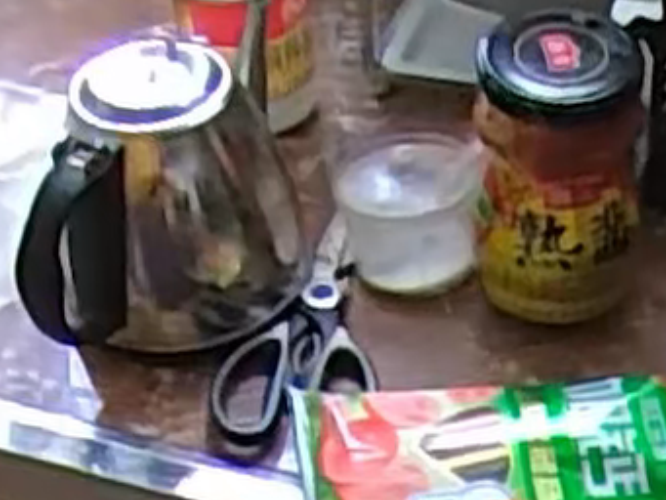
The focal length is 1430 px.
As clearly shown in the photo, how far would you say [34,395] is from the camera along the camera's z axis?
78.5 centimetres

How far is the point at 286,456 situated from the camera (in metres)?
0.727

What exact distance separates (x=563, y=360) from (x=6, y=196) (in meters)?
0.325

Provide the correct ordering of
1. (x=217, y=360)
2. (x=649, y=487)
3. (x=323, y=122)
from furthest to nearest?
(x=323, y=122) → (x=217, y=360) → (x=649, y=487)

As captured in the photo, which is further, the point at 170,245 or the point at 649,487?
the point at 170,245

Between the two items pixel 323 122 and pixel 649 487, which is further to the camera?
pixel 323 122

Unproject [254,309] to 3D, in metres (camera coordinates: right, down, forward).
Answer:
(-0.043, 0.033, 0.796)

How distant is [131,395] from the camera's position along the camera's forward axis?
0.783m

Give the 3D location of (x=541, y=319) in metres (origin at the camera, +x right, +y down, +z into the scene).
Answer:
(0.115, 0.038, 0.784)

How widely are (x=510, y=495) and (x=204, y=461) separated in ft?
0.548

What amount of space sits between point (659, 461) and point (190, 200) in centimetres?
30.1

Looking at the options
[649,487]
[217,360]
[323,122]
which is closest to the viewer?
[649,487]

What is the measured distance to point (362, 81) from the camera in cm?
97.5

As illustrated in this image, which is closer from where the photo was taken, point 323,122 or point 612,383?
point 612,383

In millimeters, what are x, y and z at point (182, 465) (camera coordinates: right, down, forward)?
(-77, 111, 738)

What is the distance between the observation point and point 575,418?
2.322ft

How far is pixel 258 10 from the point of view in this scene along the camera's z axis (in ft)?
2.686

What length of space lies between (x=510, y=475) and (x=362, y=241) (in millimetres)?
199

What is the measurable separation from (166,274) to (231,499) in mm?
152

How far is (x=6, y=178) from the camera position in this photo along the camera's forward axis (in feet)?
2.692

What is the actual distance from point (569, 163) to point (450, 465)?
0.541 feet

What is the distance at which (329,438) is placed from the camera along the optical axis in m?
0.708

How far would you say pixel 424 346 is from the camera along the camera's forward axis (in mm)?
793
